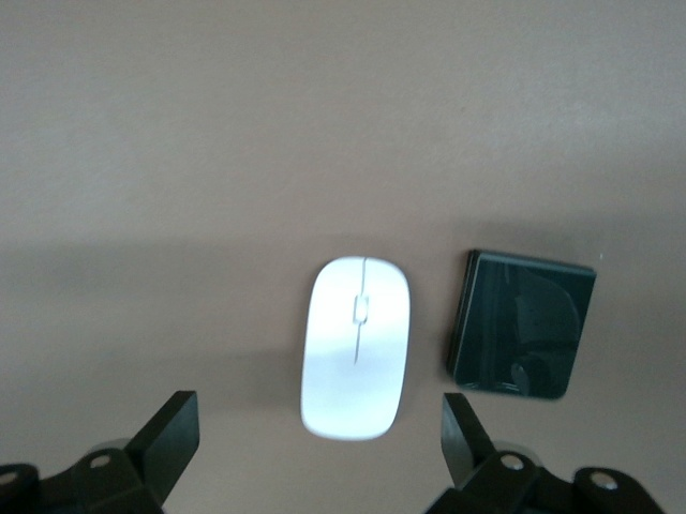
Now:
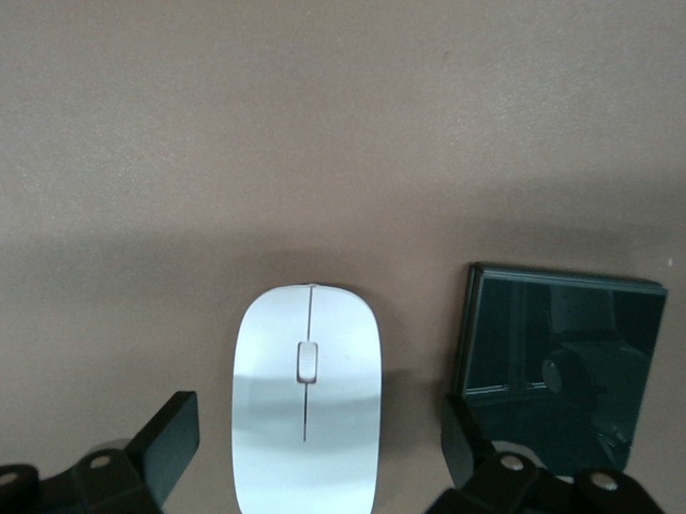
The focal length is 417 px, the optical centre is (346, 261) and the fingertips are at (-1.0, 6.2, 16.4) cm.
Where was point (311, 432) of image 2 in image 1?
[360, 358]
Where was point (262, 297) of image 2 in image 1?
[330, 264]
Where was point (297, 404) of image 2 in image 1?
[351, 339]
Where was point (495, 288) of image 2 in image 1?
[487, 267]
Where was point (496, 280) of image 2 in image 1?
[488, 261]
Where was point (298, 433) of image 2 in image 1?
[351, 359]
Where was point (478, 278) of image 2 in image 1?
[476, 260]
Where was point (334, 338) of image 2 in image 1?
[380, 294]
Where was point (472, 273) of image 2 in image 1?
[471, 257]
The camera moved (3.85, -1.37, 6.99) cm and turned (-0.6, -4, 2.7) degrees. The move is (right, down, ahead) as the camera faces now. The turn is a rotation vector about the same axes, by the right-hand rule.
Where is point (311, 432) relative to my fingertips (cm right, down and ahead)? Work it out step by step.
Match in image 1: (360, 358)
Lens distortion: small
Corrected for the turn = (360, 358) rotated by (0.6, 4, -2.7) degrees = (394, 352)
Parallax in x = 394 - 311 = 83 px
Pixels from centre = 394 - 346 = 48 px
Depth = (focal length · move right - pixels from centre · move ahead) / parallax = (417 · 3.85 - 48 · 6.99) / 83 = (1605.45 - 335.52) / 83 = 1269.93 / 83 = 15.3 cm
Right of the camera = (x - centre x) · depth / focal length = (311 - 346) · 15.3 / 417 = -1.3 cm
Down from the camera = (y - centre y) · depth / focal length = (432 - 261) · 15.3 / 417 = 6.3 cm
From the fingertips = (right, down, depth) - fingertips = (-1.3, 6.3, 15.3) - (-1.0, 6.2, 16.4) = (-0.3, 0.1, -1.1) cm
Between the fingers? yes
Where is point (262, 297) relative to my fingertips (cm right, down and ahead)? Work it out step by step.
Match in image 1: (330, 264)
Lens distortion: small
Corrected for the turn = (330, 264) rotated by (0.6, 4, -2.7) degrees = (359, 260)
Parallax in x = 359 - 262 = 97 px
Pixels from centre = 359 - 346 = 13 px
Depth = (focal length · move right - pixels from centre · move ahead) / parallax = (417 · 3.85 - 13 · 6.99) / 97 = (1605.45 - 90.87) / 97 = 1514.58 / 97 = 15.6 cm
Right of the camera = (x - centre x) · depth / focal length = (262 - 346) · 15.6 / 417 = -3.1 cm
Down from the camera = (y - centre y) · depth / focal length = (297 - 261) · 15.6 / 417 = 1.3 cm
From the fingertips = (right, down, depth) - fingertips = (-3.1, 1.3, 15.6) - (-1.0, 6.2, 16.4) = (-2.1, -4.9, -0.8) cm
Between the fingers? no
